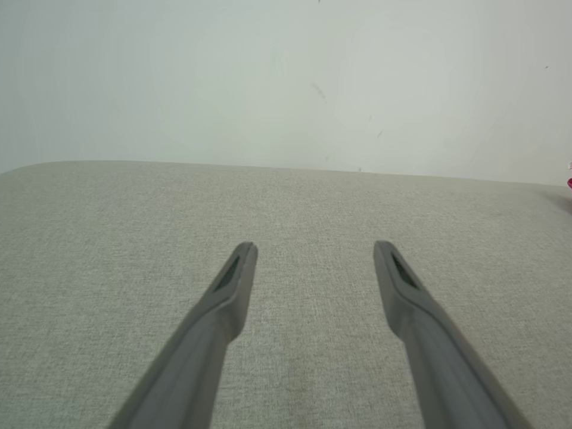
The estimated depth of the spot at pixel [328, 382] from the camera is 16.9 cm.
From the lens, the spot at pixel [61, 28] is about 52.2 cm away.
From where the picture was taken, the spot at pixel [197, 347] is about 6.7 cm away.
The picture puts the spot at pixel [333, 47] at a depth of 56.5 cm.
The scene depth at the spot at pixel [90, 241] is 25.6 cm.
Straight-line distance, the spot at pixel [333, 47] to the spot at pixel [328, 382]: 59.0 cm.
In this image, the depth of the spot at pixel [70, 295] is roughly 20.9 cm.
